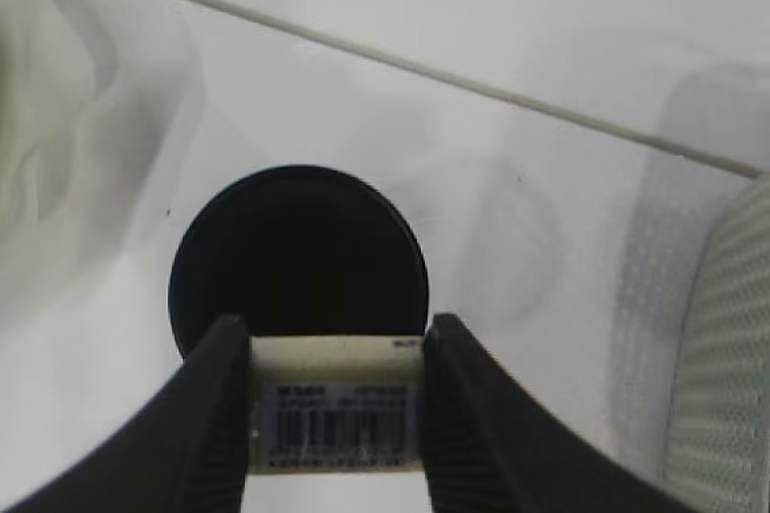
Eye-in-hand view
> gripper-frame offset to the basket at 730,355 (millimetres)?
It's 151 millimetres right, 86 millimetres down and 101 millimetres forward.
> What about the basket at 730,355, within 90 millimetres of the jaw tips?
no
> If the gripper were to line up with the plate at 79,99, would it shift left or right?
Going by the photo, left.
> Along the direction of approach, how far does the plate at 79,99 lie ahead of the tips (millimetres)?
Around 198 millimetres forward.
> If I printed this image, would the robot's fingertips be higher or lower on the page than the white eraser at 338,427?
In the image, the robot's fingertips appear higher than the white eraser at 338,427.
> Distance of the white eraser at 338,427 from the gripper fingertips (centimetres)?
It measures 1.6 centimetres.
